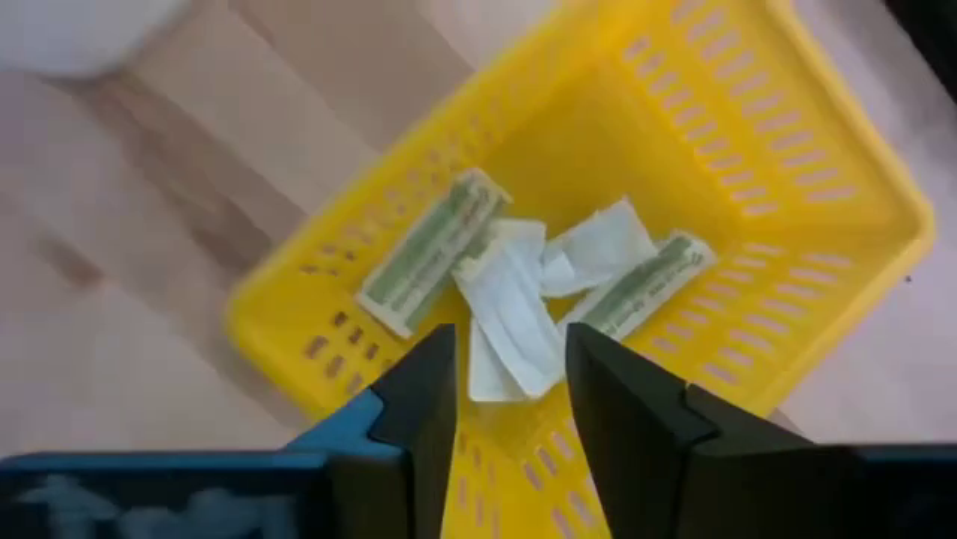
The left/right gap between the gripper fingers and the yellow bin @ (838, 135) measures 8.8 cm to the right.
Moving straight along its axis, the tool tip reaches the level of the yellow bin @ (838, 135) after 4.0 cm.
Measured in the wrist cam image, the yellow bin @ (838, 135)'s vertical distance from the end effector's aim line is 4.3 cm up.
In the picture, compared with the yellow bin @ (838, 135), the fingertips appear lower.
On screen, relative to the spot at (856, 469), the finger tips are higher.
